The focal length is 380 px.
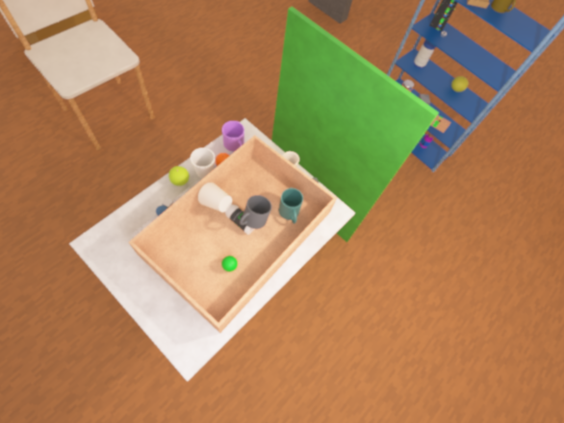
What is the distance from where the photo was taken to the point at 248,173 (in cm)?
149.3

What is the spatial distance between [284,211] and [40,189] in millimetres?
1547

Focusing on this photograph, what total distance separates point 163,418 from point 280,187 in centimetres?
116.6

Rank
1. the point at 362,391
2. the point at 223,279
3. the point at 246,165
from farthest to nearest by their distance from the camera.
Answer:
the point at 362,391 → the point at 246,165 → the point at 223,279

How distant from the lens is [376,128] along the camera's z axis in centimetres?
139.7

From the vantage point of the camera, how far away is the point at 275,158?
1429 mm

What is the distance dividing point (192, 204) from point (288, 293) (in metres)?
0.846

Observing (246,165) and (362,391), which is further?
(362,391)

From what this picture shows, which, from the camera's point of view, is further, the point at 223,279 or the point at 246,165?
the point at 246,165

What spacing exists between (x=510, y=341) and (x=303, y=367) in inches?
44.21

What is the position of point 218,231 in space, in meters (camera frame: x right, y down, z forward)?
(-0.231, 0.072, 1.372)

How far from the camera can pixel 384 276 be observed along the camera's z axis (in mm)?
2084

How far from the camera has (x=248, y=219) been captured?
4.261 feet

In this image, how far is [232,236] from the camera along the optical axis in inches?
53.90

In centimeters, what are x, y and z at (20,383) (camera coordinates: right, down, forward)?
(-117.3, 77.0, 168.2)

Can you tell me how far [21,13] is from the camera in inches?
71.28

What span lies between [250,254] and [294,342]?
0.756 meters

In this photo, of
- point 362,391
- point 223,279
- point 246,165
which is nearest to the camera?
point 223,279

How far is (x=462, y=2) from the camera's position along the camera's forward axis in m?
1.703

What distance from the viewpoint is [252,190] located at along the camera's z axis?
1460 mm

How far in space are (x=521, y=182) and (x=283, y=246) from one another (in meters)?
1.945

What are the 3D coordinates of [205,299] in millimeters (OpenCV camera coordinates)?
(-257, 295, 1259)
